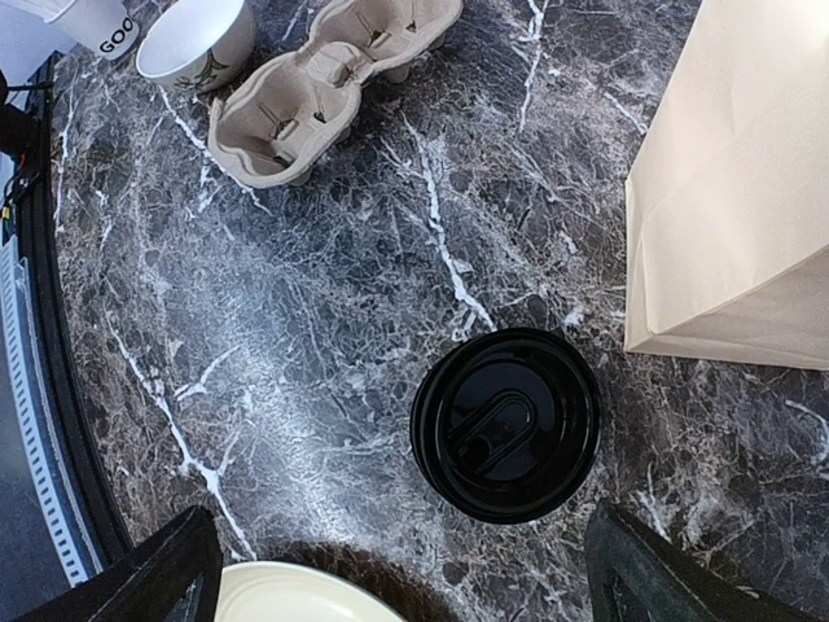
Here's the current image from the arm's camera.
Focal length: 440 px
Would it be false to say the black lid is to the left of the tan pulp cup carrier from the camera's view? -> Yes
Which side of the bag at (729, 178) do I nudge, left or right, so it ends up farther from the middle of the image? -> Left
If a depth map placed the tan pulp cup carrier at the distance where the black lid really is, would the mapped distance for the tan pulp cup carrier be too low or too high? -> Too low
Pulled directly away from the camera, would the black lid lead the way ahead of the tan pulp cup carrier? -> No
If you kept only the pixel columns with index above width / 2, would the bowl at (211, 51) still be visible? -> No
